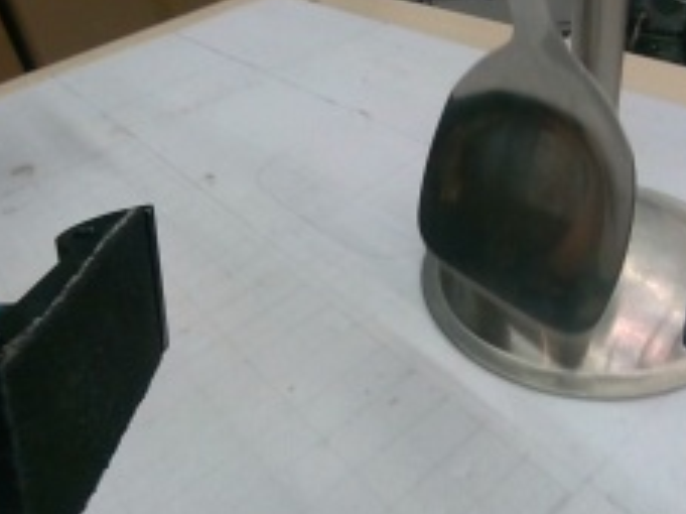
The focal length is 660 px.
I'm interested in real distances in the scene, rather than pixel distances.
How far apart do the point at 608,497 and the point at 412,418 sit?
0.240 feet

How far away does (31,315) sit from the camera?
0.225ft

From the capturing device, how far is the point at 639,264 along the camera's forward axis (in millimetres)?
285

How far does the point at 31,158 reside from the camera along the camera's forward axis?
1.619 feet

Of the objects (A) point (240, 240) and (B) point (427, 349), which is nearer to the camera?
(B) point (427, 349)

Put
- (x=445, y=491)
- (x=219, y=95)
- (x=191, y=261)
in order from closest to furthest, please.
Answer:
(x=445, y=491) → (x=191, y=261) → (x=219, y=95)

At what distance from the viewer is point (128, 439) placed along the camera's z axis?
272 mm

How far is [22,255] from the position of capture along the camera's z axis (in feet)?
1.291

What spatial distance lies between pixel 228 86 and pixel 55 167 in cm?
15.1

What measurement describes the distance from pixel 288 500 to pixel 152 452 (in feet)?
0.205

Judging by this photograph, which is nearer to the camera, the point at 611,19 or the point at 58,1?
the point at 611,19

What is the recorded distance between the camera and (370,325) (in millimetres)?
298

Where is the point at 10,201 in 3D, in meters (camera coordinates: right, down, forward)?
(-0.226, -0.038, 0.449)

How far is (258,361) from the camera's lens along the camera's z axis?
0.960ft

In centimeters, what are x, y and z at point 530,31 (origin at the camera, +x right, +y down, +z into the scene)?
(5.9, -7.0, 20.0)

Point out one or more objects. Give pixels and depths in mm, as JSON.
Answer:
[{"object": "big spoon", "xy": [527, 195], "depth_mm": 211}]

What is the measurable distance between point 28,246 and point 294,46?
11.77 inches

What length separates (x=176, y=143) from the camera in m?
0.474
